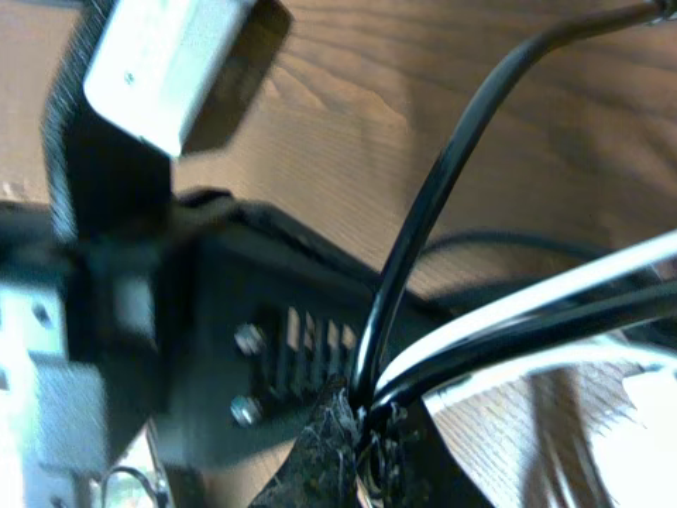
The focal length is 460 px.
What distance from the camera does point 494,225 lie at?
0.181m

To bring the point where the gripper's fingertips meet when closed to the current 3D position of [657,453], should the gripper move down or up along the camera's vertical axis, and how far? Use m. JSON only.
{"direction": "down", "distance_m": 0.024}

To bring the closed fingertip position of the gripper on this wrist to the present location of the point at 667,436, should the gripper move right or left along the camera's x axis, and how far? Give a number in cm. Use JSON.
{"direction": "right", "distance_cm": 8.8}

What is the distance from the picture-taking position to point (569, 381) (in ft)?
0.497

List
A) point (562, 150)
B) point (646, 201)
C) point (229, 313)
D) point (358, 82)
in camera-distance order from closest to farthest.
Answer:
point (229, 313)
point (646, 201)
point (562, 150)
point (358, 82)

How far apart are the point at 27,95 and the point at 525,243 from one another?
78.6 centimetres

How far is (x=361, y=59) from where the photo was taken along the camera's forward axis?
265 mm

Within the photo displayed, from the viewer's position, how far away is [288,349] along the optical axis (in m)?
0.121

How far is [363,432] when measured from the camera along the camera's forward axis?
0.070 m

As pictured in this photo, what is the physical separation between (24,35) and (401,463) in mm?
836

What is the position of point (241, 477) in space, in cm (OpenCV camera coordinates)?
(-8.0, 18.6, 38.2)

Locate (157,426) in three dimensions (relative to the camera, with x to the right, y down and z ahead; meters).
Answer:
(-0.047, 0.045, 0.120)

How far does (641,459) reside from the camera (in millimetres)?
132

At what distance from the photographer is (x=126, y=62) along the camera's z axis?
9.6 centimetres

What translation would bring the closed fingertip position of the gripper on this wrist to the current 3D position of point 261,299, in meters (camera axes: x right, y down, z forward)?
(-0.023, -0.023, 0.019)

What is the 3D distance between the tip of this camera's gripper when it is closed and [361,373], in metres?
0.013

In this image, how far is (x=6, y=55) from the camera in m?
0.670

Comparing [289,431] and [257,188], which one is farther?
[257,188]

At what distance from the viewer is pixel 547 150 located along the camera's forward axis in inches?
6.36

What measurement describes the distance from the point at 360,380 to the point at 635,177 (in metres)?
0.111

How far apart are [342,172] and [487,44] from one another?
11.4 cm

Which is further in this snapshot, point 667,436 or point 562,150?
point 562,150

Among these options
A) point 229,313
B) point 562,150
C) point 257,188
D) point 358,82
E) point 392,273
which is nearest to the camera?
point 392,273

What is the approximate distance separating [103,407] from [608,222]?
0.149 m

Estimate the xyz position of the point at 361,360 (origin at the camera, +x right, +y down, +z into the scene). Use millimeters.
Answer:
(5, 21, 90)

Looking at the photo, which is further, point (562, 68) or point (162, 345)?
point (562, 68)

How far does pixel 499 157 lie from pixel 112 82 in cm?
13.9
